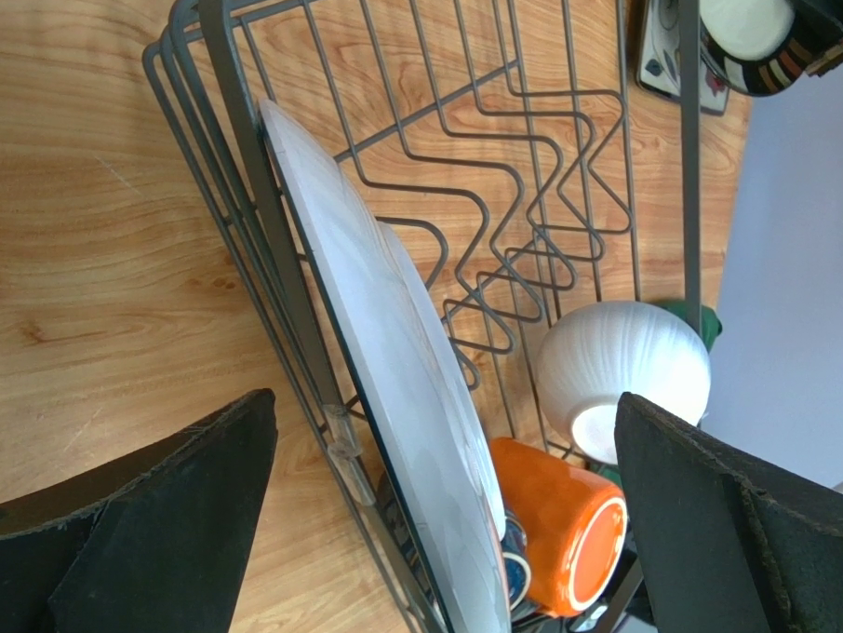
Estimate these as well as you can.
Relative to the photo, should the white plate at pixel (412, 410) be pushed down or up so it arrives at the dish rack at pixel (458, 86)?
Up
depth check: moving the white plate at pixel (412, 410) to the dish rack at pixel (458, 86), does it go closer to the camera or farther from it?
Farther
